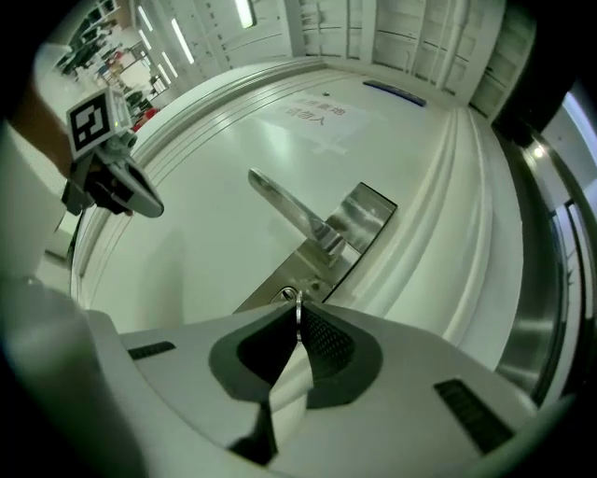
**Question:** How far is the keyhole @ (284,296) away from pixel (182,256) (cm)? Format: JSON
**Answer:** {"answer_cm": 20.1}

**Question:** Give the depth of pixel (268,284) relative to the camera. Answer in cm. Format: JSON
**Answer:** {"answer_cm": 17.4}

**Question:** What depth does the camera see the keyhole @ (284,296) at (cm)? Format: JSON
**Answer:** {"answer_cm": 16.5}

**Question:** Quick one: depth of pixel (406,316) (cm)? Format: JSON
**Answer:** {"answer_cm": 11.2}

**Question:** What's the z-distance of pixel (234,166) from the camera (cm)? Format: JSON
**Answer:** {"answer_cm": 27.0}

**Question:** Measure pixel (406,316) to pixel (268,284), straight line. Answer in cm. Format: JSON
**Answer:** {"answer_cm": 16.3}

